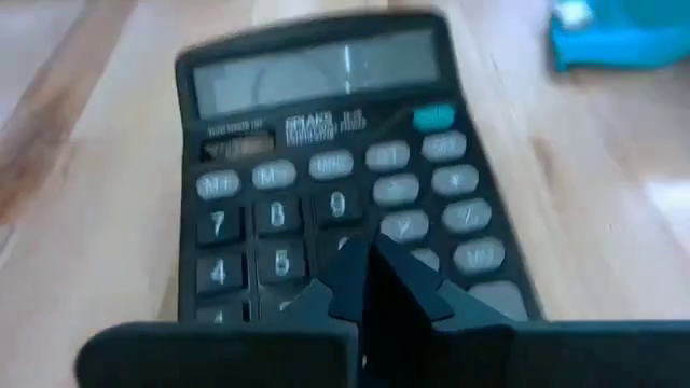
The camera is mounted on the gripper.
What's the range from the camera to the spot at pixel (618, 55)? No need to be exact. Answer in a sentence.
The z-distance from the camera to the spot at pixel (618, 55) is 177 millimeters.
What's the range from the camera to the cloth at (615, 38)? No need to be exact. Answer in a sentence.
The z-distance from the camera to the cloth at (615, 38) is 177 millimeters.
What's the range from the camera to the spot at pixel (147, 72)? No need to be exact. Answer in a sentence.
The z-distance from the camera to the spot at pixel (147, 72) is 212 millimeters.
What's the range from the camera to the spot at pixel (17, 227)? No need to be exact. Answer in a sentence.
The z-distance from the camera to the spot at pixel (17, 227) is 159 millimeters.
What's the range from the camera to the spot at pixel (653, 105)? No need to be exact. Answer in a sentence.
The z-distance from the camera to the spot at pixel (653, 105) is 168 millimeters.
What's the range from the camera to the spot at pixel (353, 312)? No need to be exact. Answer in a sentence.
The z-distance from the camera to the spot at pixel (353, 312) is 62 millimeters.
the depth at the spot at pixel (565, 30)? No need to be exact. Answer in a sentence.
The distance between the camera and the spot at pixel (565, 30) comes out to 191 millimeters.
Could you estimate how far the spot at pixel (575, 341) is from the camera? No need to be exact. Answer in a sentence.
The z-distance from the camera to the spot at pixel (575, 341) is 34 millimeters.
